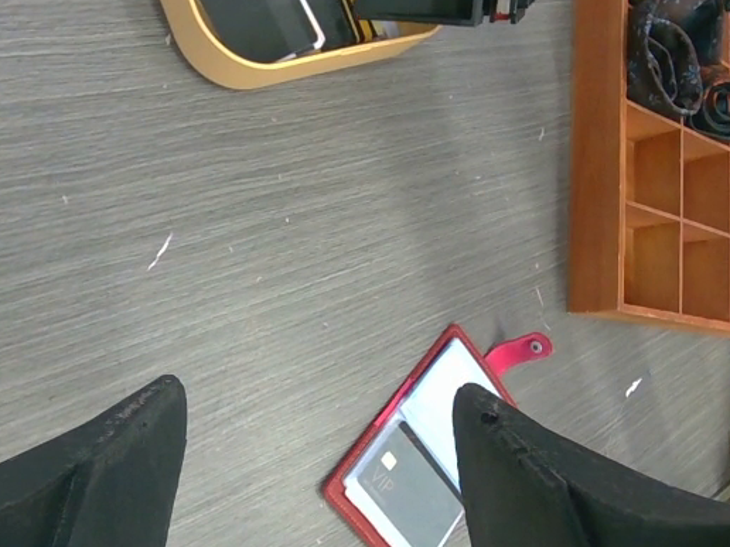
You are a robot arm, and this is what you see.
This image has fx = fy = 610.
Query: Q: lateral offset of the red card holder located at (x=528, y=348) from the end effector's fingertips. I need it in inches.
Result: 6.0 inches to the right
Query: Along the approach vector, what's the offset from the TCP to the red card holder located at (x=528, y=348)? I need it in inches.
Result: 7.5 inches
